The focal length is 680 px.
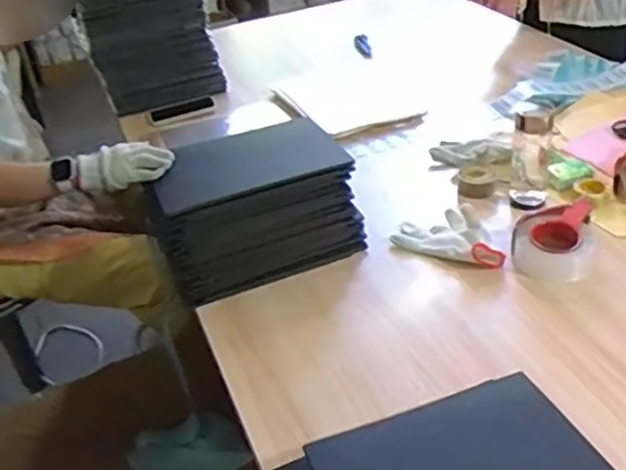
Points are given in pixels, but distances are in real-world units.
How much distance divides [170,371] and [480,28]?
132.0 centimetres

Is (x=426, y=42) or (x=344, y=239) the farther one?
(x=426, y=42)

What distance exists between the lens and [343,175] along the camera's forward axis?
3.711ft

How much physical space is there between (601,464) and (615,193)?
0.647 metres

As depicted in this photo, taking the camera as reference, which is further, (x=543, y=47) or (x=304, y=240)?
(x=543, y=47)

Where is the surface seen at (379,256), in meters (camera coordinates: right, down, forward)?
(0.115, 0.038, 1.177)

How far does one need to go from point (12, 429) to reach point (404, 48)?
1.405m

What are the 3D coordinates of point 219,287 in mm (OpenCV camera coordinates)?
(-153, 85, 1118)

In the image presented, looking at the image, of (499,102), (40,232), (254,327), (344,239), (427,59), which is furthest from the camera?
(427,59)

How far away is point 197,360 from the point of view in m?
1.535

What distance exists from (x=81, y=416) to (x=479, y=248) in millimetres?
960

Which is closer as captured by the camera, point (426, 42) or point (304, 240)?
point (304, 240)

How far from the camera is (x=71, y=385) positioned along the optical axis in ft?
4.863

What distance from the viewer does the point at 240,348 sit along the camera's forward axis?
102.8 centimetres

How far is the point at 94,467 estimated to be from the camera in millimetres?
1554

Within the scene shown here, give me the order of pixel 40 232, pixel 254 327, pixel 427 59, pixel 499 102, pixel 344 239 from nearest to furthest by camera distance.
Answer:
pixel 254 327
pixel 344 239
pixel 40 232
pixel 499 102
pixel 427 59

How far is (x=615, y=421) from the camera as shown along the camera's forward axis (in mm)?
856

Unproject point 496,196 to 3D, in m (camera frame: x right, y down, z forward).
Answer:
(0.347, -0.073, 1.271)

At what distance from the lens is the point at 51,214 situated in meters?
1.530

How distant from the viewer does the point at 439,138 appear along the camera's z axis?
150.4 centimetres

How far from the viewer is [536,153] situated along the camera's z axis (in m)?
1.173

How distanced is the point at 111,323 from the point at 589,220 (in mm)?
1409

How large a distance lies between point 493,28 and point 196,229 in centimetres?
133.0
